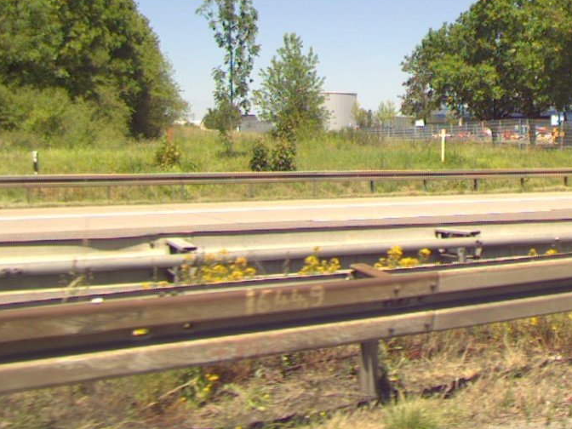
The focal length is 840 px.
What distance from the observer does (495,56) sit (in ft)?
235

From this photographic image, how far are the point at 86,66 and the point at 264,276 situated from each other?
1881 inches

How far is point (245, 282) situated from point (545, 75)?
54.6 meters

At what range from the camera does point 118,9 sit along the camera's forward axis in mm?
63420

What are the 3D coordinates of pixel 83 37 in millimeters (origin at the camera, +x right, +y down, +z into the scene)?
(-11005, -9370, 46584)

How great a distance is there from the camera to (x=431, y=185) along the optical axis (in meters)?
26.4

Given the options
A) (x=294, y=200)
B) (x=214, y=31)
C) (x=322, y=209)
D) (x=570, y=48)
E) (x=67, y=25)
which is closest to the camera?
(x=322, y=209)

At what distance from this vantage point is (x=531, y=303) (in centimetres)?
463

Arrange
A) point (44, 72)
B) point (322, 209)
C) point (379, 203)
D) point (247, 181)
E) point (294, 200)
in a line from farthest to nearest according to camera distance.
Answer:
point (44, 72) > point (247, 181) > point (294, 200) > point (379, 203) > point (322, 209)

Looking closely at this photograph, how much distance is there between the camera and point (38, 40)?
41.8 metres

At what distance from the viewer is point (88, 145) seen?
33.0 meters

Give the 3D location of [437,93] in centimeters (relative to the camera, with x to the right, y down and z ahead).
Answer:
(1405, -1075, 7590)

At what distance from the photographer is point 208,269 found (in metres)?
4.50

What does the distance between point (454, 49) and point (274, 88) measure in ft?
92.2

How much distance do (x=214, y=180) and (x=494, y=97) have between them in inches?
2047

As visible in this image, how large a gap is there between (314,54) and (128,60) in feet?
58.1

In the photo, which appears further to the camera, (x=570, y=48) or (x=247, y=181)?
(x=570, y=48)

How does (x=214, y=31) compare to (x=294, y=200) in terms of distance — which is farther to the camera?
(x=214, y=31)

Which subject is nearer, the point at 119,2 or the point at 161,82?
the point at 119,2

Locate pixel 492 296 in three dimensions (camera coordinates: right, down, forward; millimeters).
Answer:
(1108, 418, 4461)

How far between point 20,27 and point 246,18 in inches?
595

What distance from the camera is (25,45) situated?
42.4 meters

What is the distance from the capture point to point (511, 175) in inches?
1262
